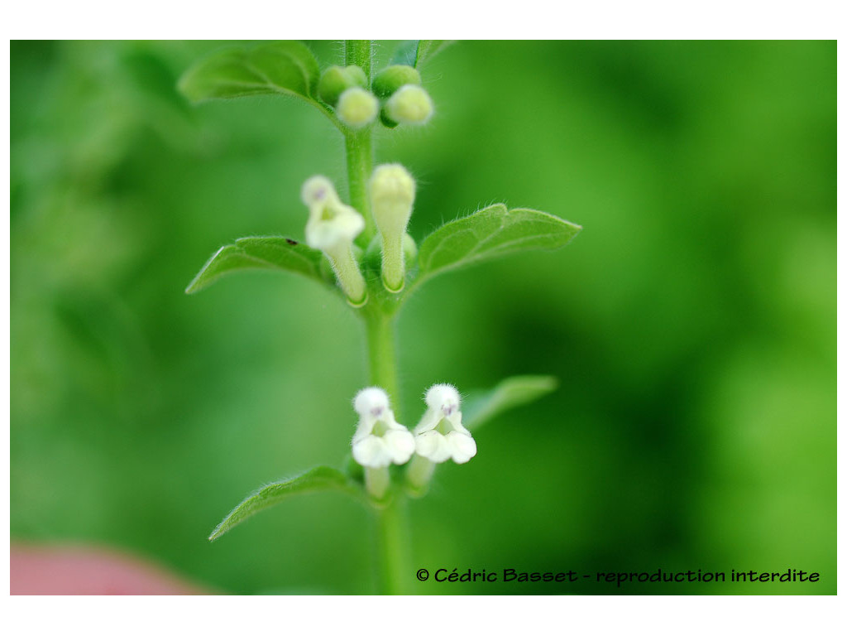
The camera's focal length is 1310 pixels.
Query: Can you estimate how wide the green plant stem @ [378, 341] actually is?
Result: 0.2 cm
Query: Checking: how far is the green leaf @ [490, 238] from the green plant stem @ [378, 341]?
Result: 1.5 cm
